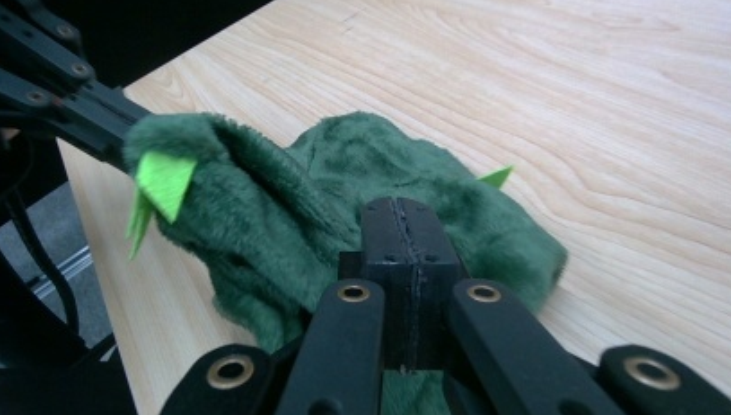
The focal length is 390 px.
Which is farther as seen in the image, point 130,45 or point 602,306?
point 130,45

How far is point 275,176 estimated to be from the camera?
0.141m

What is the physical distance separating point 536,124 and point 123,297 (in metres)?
0.285

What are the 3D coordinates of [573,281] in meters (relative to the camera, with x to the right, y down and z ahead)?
(0.097, 0.034, 0.182)

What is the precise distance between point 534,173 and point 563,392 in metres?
0.197

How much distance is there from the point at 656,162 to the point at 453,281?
0.194m

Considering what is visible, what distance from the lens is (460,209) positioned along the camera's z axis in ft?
0.554

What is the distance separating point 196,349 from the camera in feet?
0.685

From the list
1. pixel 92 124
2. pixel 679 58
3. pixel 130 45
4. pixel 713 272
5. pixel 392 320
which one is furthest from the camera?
pixel 130 45

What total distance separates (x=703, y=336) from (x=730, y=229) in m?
0.058

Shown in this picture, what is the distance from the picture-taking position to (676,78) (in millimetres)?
245

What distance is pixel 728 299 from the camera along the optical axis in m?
0.162

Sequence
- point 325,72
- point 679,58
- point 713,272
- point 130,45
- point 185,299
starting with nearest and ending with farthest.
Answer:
1. point 713,272
2. point 185,299
3. point 679,58
4. point 325,72
5. point 130,45

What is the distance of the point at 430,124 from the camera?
0.275 metres

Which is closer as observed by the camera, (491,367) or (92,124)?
(491,367)

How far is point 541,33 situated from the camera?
0.311 meters

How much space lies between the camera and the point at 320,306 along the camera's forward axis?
67 millimetres

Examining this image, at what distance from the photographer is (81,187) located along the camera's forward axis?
1.110 ft

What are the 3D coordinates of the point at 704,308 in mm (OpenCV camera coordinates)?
(140, 42, 162)

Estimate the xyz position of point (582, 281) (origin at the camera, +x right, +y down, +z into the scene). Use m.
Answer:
(0.101, 0.034, 0.181)

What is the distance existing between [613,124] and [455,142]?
93mm

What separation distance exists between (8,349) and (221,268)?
425 millimetres

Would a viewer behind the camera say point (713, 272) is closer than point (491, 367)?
No
